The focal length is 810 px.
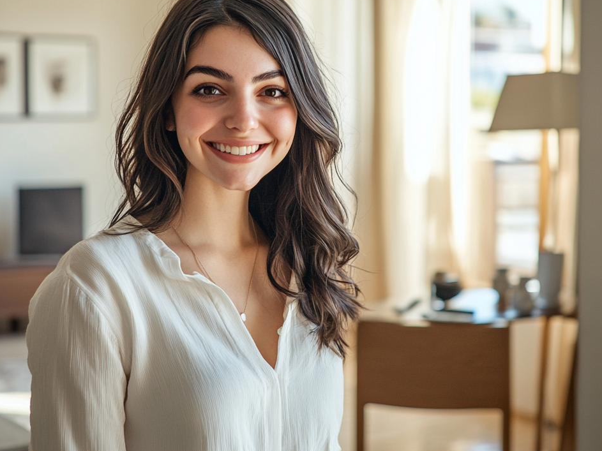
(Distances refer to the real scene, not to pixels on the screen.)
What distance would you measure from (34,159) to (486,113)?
3.31m

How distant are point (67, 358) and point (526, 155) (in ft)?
11.9

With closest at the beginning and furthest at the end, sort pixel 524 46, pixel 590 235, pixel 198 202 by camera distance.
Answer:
1. pixel 198 202
2. pixel 590 235
3. pixel 524 46

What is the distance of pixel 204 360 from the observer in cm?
114

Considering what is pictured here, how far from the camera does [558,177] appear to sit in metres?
3.85

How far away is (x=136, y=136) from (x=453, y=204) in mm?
3401

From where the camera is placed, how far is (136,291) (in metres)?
1.13

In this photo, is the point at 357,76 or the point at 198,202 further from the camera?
the point at 357,76

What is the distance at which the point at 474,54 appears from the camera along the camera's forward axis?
4474mm

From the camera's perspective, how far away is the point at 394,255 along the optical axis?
4935 mm

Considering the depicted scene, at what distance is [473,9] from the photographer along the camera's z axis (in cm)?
444

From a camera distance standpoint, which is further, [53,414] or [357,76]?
[357,76]

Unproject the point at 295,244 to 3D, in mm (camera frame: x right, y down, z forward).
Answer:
(-10, 33, 1416)

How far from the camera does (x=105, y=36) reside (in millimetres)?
6081

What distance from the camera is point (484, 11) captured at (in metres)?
4.41

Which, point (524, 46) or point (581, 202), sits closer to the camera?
point (581, 202)

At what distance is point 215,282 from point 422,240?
3.60 meters

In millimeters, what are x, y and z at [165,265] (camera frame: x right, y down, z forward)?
(-199, 59, 1181)

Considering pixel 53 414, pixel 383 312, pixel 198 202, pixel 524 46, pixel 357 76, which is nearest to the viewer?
pixel 53 414

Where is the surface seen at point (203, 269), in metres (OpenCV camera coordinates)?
(-0.15, 0.07, 1.28)

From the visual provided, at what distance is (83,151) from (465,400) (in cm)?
401

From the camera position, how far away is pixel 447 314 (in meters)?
3.08

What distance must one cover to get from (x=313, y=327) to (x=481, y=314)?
189cm
